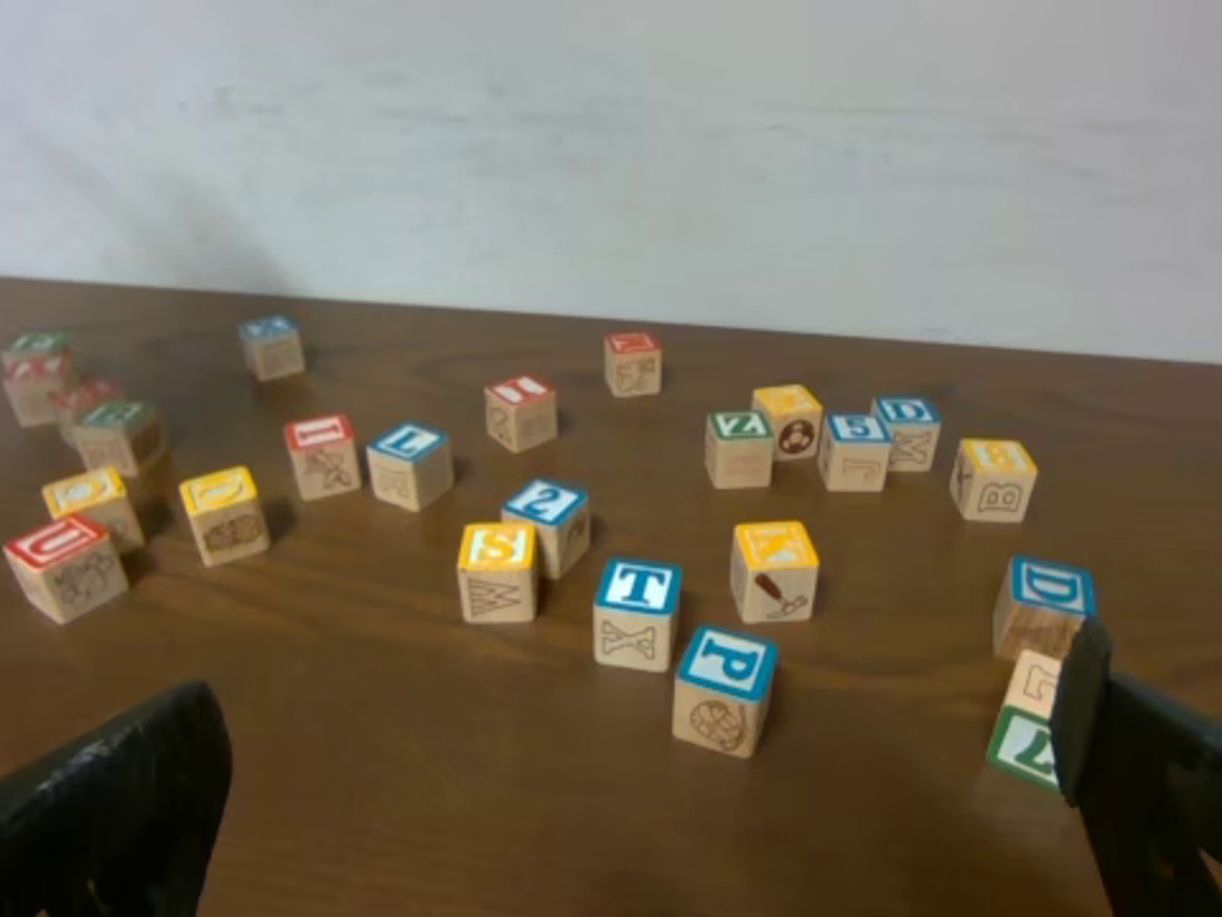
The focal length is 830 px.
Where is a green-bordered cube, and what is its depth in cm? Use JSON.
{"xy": [737, 429], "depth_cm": 42.2}
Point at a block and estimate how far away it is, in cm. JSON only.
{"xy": [726, 671], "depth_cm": 28.1}
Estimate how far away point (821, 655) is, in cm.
33.5
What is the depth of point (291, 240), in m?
0.632
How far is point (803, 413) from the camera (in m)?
0.439
